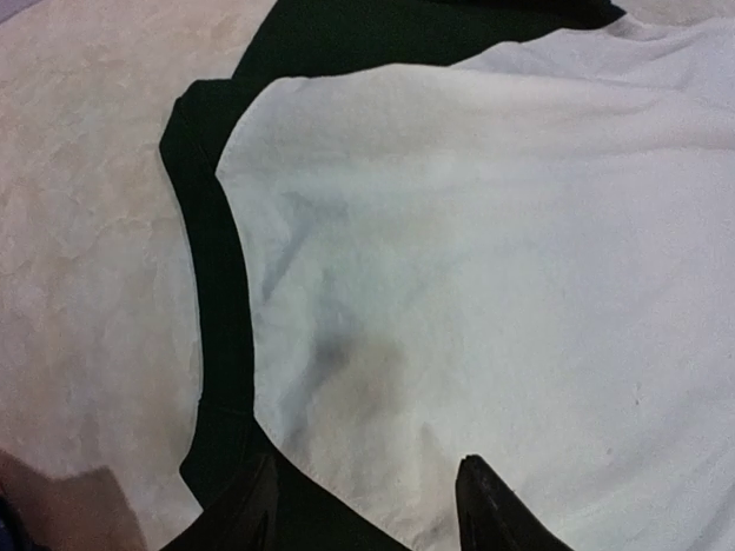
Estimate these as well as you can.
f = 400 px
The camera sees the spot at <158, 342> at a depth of 17.1 cm.
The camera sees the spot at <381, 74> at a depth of 19.0 cm.
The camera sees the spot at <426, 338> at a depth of 17.2 cm.
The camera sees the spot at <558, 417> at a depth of 16.6 cm.
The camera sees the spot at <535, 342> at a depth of 17.1 cm.
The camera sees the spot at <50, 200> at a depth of 18.2 cm.
